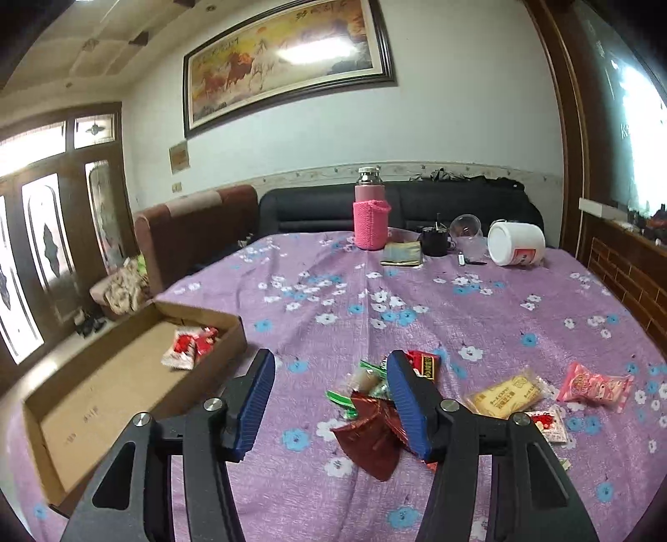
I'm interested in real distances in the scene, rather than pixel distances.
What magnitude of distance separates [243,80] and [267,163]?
80.4cm

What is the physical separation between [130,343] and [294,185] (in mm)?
1709

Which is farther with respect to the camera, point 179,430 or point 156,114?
point 156,114

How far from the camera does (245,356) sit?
0.909 feet

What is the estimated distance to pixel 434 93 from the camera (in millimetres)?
1185

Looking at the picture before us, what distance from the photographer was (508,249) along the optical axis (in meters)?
0.386

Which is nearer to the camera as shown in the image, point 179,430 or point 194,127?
point 179,430

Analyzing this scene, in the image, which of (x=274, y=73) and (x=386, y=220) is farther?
(x=274, y=73)

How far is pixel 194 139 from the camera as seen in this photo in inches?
72.63

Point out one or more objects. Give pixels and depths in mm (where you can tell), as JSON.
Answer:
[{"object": "table", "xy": [500, 317], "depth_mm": 284}, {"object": "flat packet", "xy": [402, 254], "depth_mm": 504}, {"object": "wooden cabinet", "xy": [625, 267]}, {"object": "pink packet", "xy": [596, 386]}, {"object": "yellow cracker packet", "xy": [507, 396], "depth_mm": 168}, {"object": "tipped white tub", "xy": [515, 248], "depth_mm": 378}]

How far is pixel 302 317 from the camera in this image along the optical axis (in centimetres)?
33.7

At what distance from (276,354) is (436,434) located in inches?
9.11

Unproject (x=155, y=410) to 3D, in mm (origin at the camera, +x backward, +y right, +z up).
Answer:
(-161, -148, -104)

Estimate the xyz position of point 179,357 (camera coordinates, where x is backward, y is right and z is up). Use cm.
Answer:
(-25.2, -17.4, -8.0)

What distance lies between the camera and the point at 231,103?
1.597 metres

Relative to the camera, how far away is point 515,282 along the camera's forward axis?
35.8 centimetres

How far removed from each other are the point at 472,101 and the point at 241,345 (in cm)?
181.9

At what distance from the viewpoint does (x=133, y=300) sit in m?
1.382
